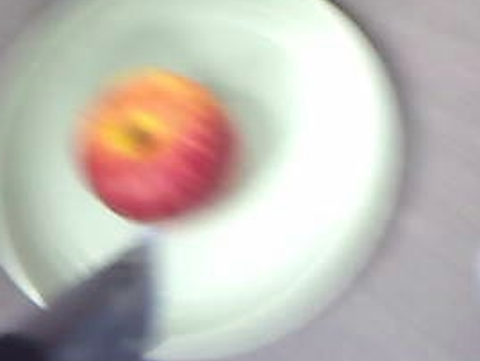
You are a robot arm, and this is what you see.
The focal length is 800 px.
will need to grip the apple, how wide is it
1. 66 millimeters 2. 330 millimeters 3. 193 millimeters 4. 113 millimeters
1. 66 millimeters
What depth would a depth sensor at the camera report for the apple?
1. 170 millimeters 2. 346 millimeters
2. 346 millimeters
